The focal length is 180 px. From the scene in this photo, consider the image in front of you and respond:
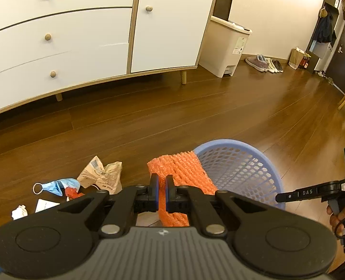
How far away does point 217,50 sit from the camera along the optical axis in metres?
1.038

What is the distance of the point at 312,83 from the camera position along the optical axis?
1859 millimetres

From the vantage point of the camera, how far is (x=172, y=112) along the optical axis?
77.0cm

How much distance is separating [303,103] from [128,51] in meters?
1.444

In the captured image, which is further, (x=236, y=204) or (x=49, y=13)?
(x=49, y=13)

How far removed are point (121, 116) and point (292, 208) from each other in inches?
30.09

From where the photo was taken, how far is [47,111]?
2.094 feet

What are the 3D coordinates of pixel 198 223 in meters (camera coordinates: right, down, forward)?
(0.011, 0.035, 0.069)

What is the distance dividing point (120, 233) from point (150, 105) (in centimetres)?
74.4

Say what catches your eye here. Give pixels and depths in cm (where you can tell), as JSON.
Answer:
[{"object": "basket", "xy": [240, 164]}, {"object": "floor", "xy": [144, 126], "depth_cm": 68.2}]

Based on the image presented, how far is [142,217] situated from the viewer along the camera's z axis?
0.445m

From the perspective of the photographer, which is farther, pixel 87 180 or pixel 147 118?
pixel 147 118

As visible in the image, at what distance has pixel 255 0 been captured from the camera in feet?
3.557

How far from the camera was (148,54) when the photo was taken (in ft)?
2.257

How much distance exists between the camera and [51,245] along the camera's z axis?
0.149 feet

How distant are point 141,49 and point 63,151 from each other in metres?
0.488

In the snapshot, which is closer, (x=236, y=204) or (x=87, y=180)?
(x=236, y=204)

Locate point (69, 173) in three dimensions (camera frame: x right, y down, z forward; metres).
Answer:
(-0.317, 0.104, 0.484)
